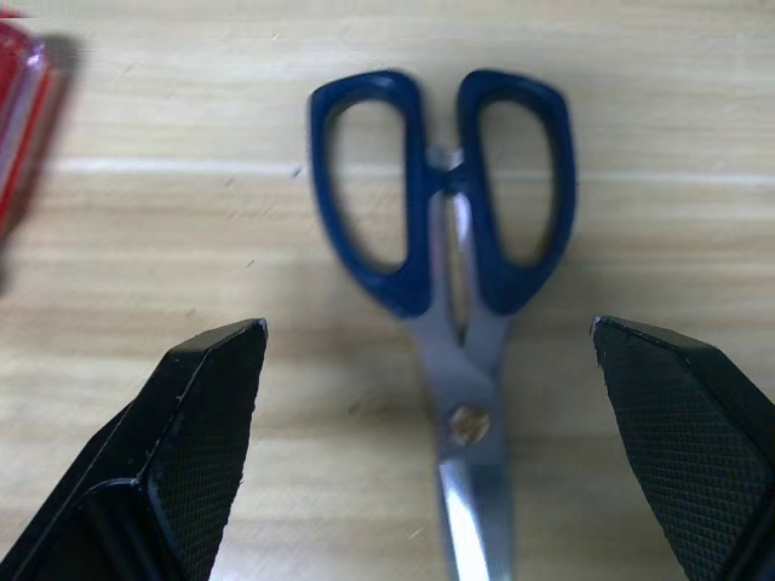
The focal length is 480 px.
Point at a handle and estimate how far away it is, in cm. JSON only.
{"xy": [506, 285], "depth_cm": 13.9}
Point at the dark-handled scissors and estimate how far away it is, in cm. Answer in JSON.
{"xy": [461, 368], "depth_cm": 13.1}
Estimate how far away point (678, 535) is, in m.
0.074
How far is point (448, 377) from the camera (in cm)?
13.1
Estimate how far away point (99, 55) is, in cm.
15.9
